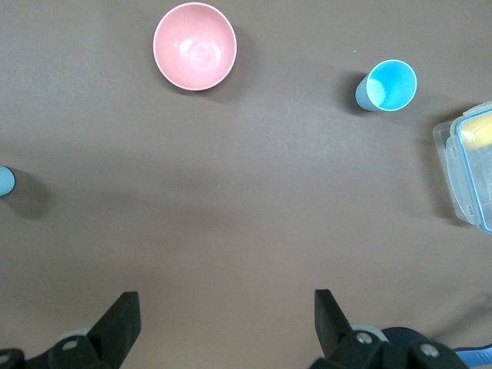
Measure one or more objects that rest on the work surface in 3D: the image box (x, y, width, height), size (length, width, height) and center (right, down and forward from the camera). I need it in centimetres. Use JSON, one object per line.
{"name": "blue cup", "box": [355, 60, 62, 51], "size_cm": [7.9, 7.5, 6.7], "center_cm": [22.4, -15.9, 48.9]}
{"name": "pink bowl", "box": [153, 2, 84, 89], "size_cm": [13.2, 12.5, 5.0], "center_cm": [-8.2, -22.4, 49.7]}

